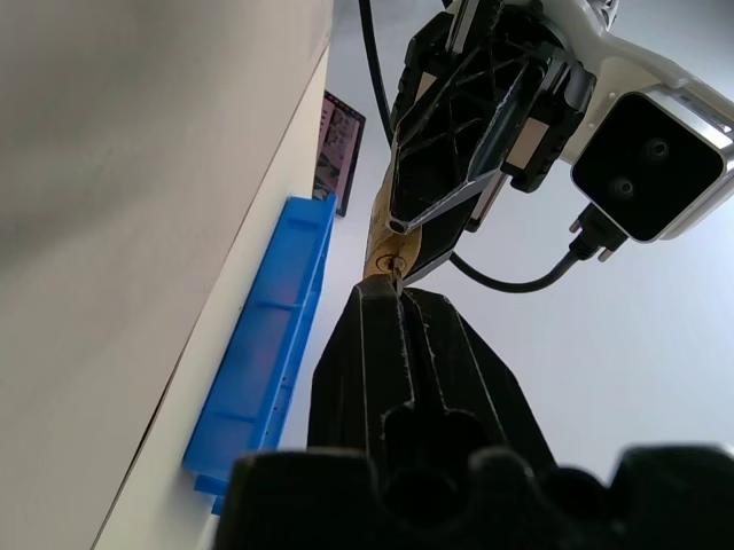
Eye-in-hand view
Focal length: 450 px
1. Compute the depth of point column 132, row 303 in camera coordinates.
Maybe 22.6 cm.
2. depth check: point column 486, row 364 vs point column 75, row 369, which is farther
Point column 75, row 369 is more distant.
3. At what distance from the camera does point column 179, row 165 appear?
Approximately 23.4 cm.
